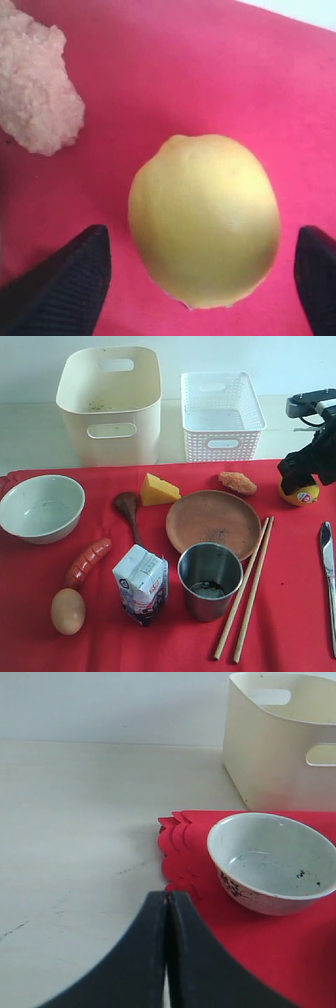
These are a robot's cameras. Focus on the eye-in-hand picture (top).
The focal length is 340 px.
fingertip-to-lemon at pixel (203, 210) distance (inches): 0.8
